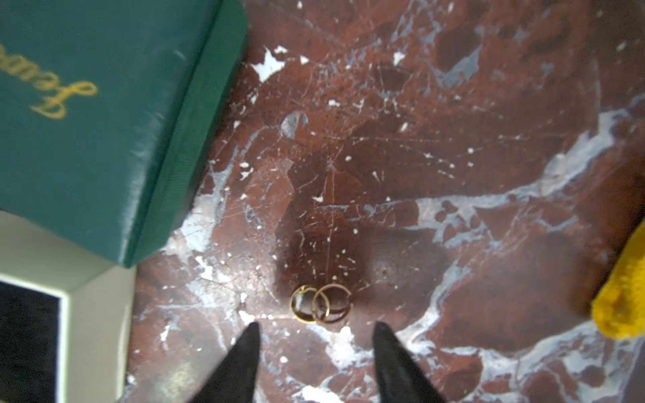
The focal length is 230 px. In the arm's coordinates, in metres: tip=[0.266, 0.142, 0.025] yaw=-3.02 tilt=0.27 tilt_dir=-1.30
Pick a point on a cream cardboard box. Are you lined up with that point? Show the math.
Cream cardboard box: pixel (66, 293)
Spot straight below the gripper: (317, 303)
Error right in the picture ≈ -0.086 m
Error up in the picture ≈ 0.025 m
Picture right, in the arm's axes = (cos(yaw), sin(yaw)) = (cos(-3.02), sin(-3.02)) = (-0.993, -0.121)
Picture up, in the arm's axes = (-sin(yaw), cos(yaw)) = (0.121, -0.993)
Move = error right × picture right + error up × picture up = -0.086 × (-0.993, -0.121) + 0.025 × (0.121, -0.993) = (0.088, -0.014) m
New position = tip + move = (0.266, 0.142) + (0.088, -0.014) = (0.354, 0.128) m
Length of the move = √(0.088² + (-0.014)²) = 0.089 m
Lined up (within 0.02 m)? 0.089 ≥ 0.02, so no
